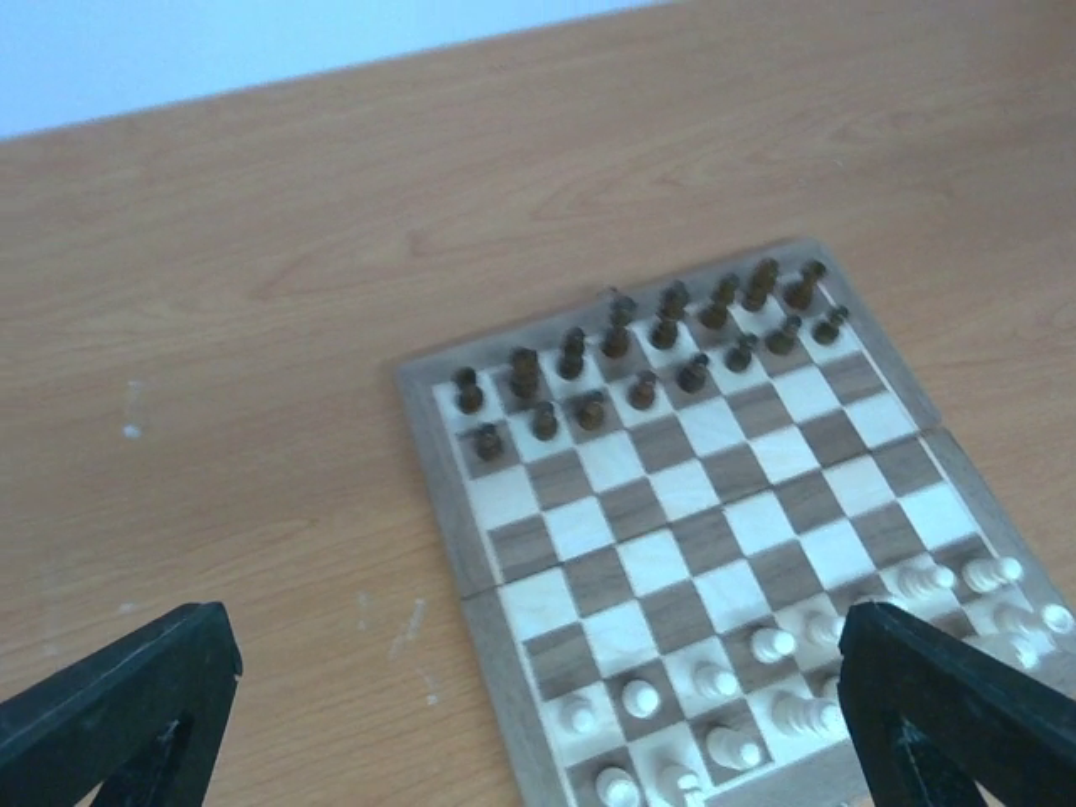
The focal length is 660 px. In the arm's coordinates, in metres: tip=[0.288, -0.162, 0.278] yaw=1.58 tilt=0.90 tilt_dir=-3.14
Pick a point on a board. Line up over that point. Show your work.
Board: pixel (673, 505)
Where the gripper would land: (534, 707)
Gap right in the image: about 0.074 m
Gap up in the image: about 0.099 m
Image right, in the arm's axes = (cos(yaw), sin(yaw)) = (cos(1.58), sin(1.58)) = (-0.009, 1.000)
Image up, in the arm's axes = (-sin(yaw), cos(yaw)) = (-1.000, -0.009)
Move = gap right * image right + gap up * image up = 0.074 * (-0.009, 1.000) + 0.099 * (-1.000, -0.009) = (-0.100, 0.073) m
New position = tip + move = (0.288, -0.162) + (-0.100, 0.073) = (0.188, -0.089) m
Distance to move = sqrt((-0.100)^2 + 0.073^2) = 0.124 m
Already lined up (within 0.02 m)? 0.124 >= 0.02, so no
